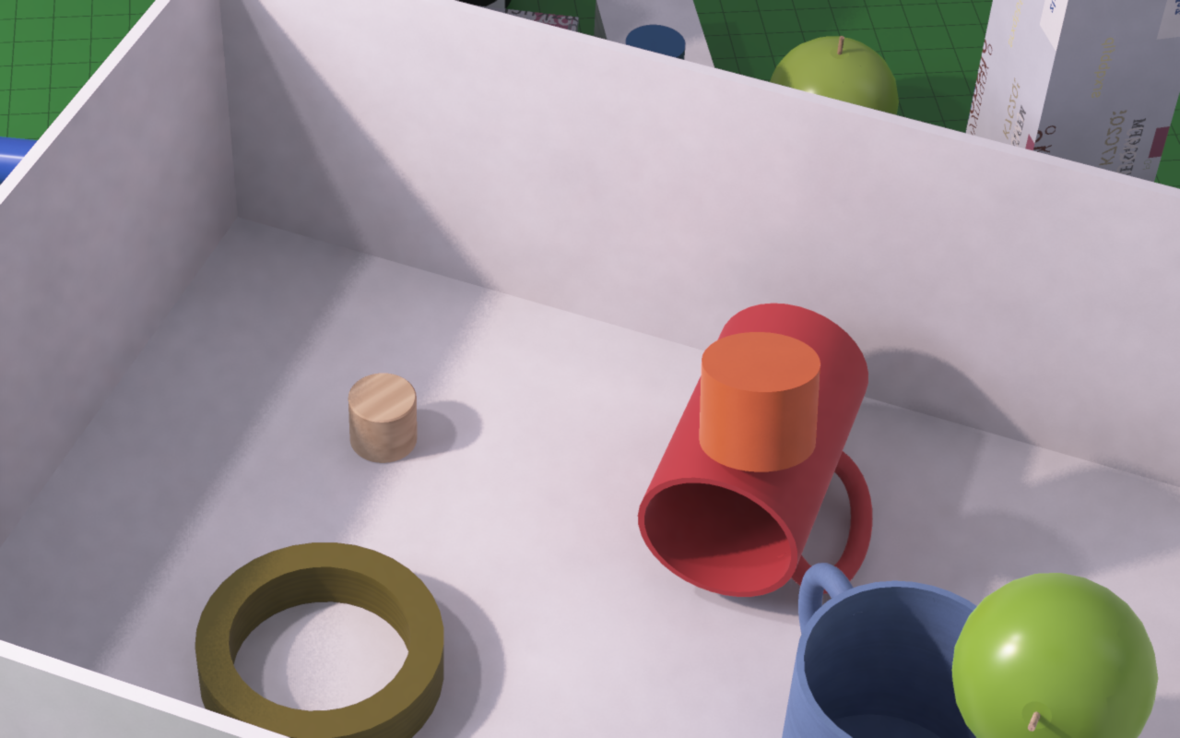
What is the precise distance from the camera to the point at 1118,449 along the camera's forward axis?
1.098 meters

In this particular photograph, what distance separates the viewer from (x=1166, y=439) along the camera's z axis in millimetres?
1084

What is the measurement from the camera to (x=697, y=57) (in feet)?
4.138

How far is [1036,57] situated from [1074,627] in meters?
0.321

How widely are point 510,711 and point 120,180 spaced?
297 millimetres

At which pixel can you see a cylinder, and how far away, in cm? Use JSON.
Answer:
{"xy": [759, 401], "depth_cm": 94.9}

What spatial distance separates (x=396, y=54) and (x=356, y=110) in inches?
1.79

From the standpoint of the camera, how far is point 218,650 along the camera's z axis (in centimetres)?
98.0

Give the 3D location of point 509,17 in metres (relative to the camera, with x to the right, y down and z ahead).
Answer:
(-0.036, -0.157, 1.056)

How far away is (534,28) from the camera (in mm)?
1052

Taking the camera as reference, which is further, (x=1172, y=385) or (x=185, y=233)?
(x=185, y=233)

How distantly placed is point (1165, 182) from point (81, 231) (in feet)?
1.899

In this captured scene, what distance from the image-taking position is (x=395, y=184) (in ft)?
3.764

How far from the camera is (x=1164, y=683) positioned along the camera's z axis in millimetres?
1020

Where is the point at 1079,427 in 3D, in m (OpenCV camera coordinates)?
(0.229, 0.027, 1.097)

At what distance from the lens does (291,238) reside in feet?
3.916

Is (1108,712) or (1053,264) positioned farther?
(1053,264)
